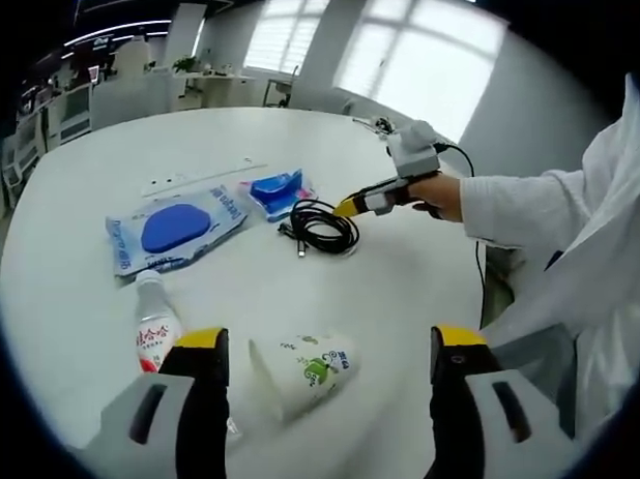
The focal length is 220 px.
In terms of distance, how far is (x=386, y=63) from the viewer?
1.821 m

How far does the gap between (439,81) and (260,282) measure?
8.258ft

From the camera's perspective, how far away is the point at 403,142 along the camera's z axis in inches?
10.26

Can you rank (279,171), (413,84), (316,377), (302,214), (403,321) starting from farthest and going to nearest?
(413,84) → (279,171) → (302,214) → (403,321) → (316,377)

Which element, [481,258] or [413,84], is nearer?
[481,258]

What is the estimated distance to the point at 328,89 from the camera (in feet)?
7.782

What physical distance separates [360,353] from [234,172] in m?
0.407

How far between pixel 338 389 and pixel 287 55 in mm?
3914

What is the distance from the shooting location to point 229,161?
1.469ft

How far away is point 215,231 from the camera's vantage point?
280mm

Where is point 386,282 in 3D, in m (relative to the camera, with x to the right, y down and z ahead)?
(0.103, 0.068, 0.322)

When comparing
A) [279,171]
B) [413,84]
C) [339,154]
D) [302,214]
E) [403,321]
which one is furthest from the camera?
[413,84]

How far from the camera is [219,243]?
28.0cm

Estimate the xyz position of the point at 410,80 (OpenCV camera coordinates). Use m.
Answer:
(0.969, -1.743, 1.762)

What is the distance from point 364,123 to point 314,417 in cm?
170.7

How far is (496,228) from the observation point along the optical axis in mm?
216

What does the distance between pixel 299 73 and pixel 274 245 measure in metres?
3.295

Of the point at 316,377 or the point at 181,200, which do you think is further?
the point at 181,200

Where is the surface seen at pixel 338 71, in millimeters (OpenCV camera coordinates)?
(205, -2146, 2189)

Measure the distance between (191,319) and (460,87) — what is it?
8.474ft

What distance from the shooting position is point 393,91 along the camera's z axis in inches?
76.66

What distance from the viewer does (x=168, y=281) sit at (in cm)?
21.2

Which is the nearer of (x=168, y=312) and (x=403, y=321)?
(x=168, y=312)
